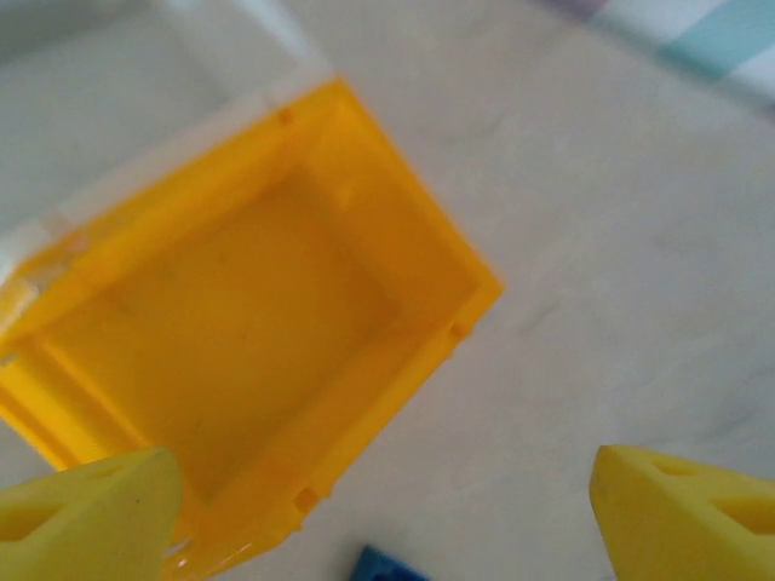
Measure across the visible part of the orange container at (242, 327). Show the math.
Physical size ≈ 18.3 cm
Edge pixels: (51, 463), (414, 177)
Size in pixels = sqrt((414 - 51)^2 + (463 - 177)^2) = 462 px
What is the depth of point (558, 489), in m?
0.297
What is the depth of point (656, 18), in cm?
42.3
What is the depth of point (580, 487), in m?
0.304
